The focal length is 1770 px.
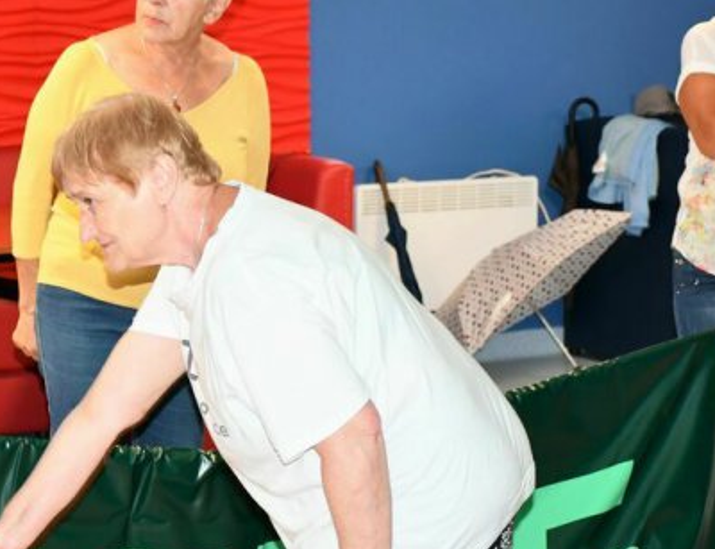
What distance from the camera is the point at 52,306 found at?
3345 millimetres

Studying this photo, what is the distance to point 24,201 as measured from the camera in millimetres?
3378

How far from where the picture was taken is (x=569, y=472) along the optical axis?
367 cm

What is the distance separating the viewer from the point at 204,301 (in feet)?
7.44

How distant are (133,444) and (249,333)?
1.54m

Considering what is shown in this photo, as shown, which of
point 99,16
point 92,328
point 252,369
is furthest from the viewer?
point 99,16

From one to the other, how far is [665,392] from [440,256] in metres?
3.48

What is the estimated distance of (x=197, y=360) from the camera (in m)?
2.35

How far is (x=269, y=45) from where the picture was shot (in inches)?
281

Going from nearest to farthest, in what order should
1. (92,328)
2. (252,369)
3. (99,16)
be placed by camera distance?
(252,369) → (92,328) → (99,16)

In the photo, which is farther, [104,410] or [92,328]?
[92,328]

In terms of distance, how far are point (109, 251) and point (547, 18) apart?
18.6 ft

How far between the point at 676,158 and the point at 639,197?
0.69ft

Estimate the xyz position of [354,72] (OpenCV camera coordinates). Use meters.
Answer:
(-0.01, -0.84, 7.37)

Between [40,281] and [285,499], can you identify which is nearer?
[285,499]

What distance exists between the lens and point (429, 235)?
724cm

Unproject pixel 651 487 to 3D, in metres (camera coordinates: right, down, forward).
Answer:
(0.63, 0.46, 3.84)

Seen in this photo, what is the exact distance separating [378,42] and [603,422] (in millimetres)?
3920

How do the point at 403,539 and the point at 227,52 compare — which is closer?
the point at 403,539

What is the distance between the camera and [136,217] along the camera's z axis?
2.29 metres

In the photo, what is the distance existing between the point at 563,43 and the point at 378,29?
36.4 inches

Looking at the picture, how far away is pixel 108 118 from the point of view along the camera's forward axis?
229 centimetres

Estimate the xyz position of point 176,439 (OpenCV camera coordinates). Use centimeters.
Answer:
(-37, 33, 356)
